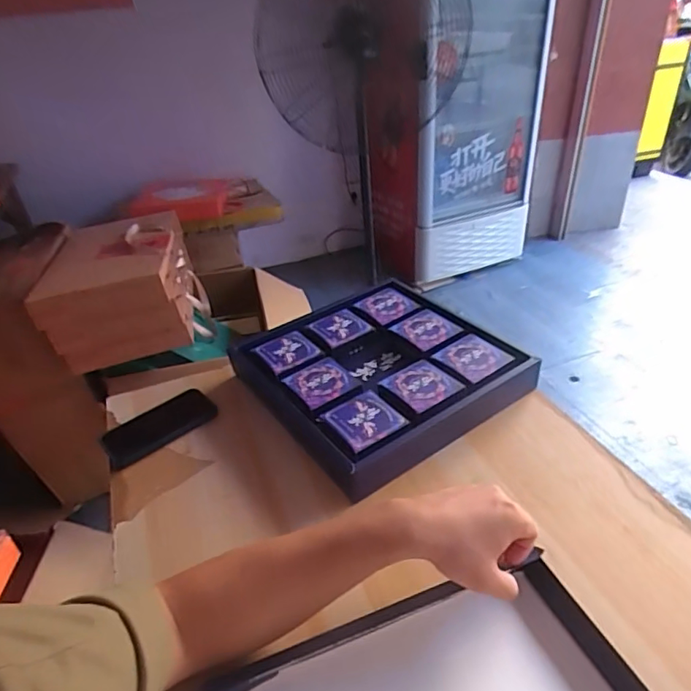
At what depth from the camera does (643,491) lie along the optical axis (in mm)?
626

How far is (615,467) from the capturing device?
0.659 meters

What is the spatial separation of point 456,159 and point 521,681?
2387 mm

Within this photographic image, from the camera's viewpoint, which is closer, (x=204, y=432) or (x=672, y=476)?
(x=204, y=432)

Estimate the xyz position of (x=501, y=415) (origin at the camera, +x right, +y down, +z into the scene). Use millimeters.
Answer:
(223, 101, 748)

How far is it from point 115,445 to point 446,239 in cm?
217.0

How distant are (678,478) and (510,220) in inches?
61.42

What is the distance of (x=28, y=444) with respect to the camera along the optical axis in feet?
4.752

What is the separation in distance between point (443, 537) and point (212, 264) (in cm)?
204.2

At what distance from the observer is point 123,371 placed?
55.45 inches

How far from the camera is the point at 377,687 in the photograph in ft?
1.512

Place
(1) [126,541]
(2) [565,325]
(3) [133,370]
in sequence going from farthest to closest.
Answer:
(2) [565,325], (3) [133,370], (1) [126,541]

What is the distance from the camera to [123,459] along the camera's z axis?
0.730 metres

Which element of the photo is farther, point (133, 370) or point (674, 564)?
point (133, 370)

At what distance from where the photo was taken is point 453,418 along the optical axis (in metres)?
0.690

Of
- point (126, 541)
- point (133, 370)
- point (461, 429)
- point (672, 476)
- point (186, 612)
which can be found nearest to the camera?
point (186, 612)

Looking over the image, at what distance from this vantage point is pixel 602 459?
26.38 inches

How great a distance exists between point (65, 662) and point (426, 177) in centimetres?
232.5

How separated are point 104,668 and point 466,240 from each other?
8.508 feet

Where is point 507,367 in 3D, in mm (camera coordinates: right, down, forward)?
(235, 31, 758)

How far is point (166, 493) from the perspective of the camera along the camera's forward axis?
66.3cm

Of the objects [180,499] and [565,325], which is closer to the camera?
[180,499]

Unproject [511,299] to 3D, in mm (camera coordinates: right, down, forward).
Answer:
(834, -233, 2623)
